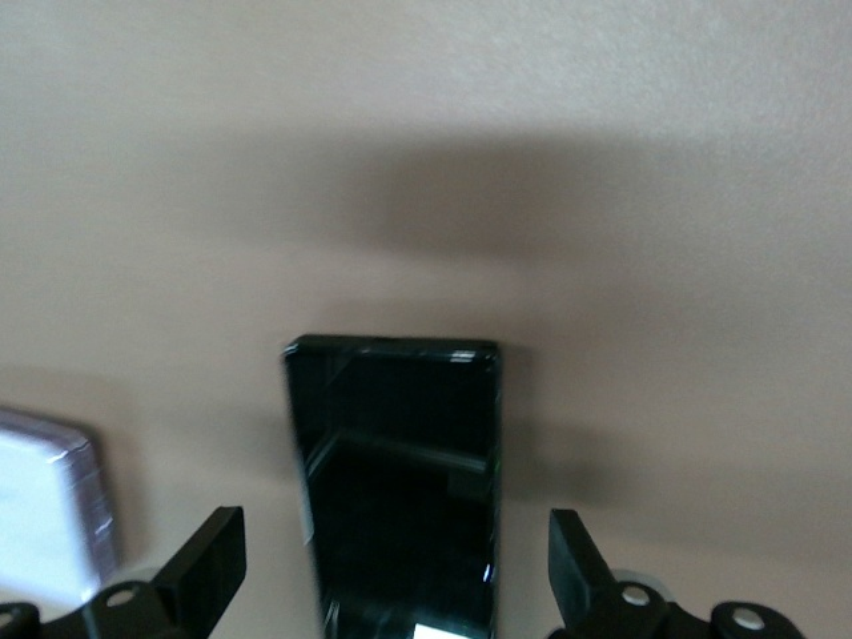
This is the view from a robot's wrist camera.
If the arm must approach the long black phone located at (397, 478) from the side without crossing over the pale lavender-white phone located at (51, 499) in the image, should it come from the right or left?
right
Because of the pale lavender-white phone located at (51, 499), which side of the frame is the risky lane, right or left?
left
